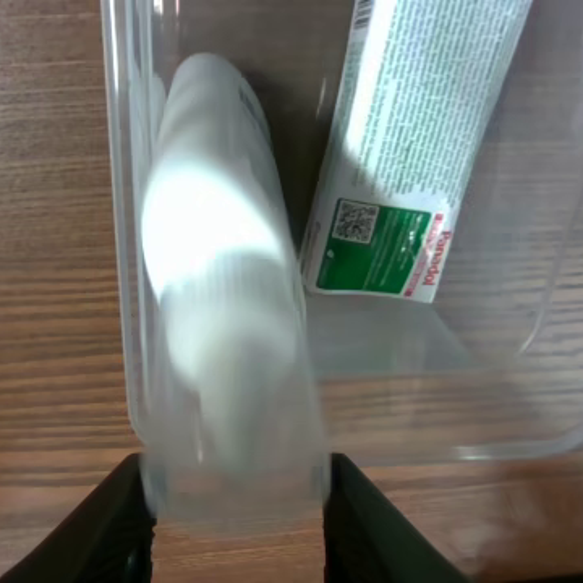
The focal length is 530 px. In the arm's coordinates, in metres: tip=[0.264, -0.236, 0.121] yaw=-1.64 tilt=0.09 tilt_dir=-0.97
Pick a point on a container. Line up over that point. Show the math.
Container: at (485, 374)
Spot straight below the gripper: (217, 249)
Error right in the picture ≈ 0.129 m
Error up in the picture ≈ -0.064 m
Picture right, in the arm's axes = (cos(yaw), sin(yaw)) = (cos(-1.64), sin(-1.64)) = (-0.069, -0.998)
Picture up, in the arm's axes = (-sin(yaw), cos(yaw)) = (0.998, -0.069)
Move = error right × picture right + error up × picture up = 0.129 × (-0.069, -0.998) + (-0.064) × (0.998, -0.069) = (-0.073, -0.124) m
Goal = tip + move = (0.264, -0.236) + (-0.073, -0.124) = (0.191, -0.360) m
Length of the move = √((-0.073)² + (-0.124)²) = 0.144 m
Lined up before the move (within 0.02 m)? 0.144 ≥ 0.02, so no
